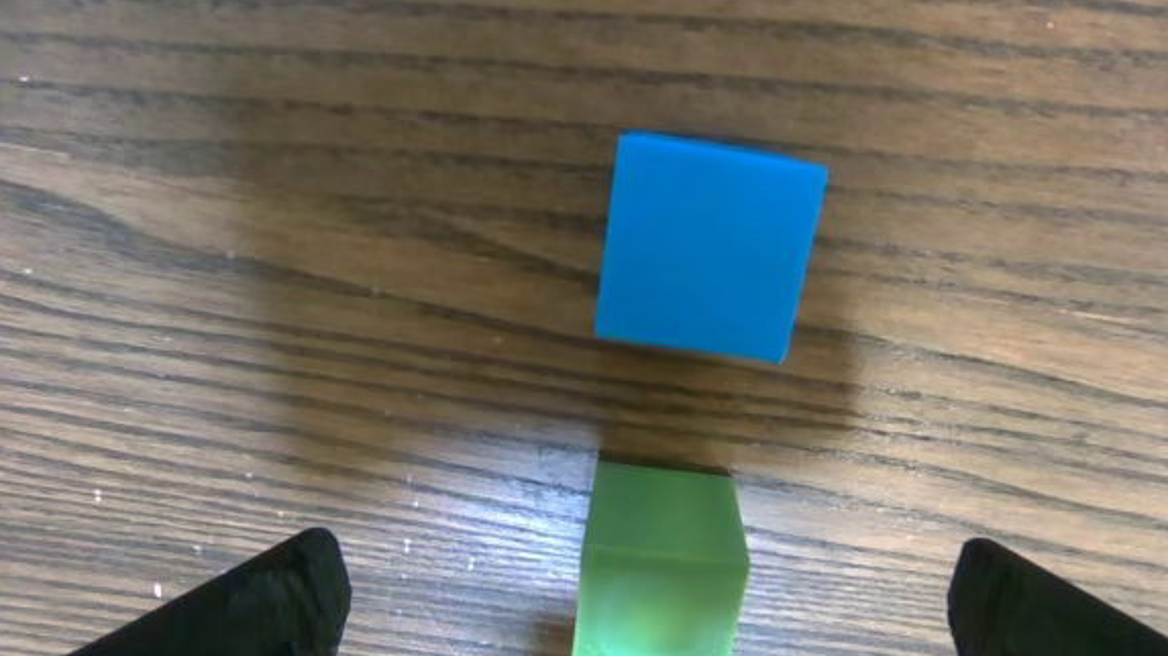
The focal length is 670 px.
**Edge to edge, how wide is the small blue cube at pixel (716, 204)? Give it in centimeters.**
It's about 2.6 centimeters across.

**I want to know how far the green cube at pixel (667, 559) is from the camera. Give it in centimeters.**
Looks like 10.2 centimeters.

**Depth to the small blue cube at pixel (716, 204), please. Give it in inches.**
Somewhere near 3.4 inches.

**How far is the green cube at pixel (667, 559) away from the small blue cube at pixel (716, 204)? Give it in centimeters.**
5.3 centimeters or so.

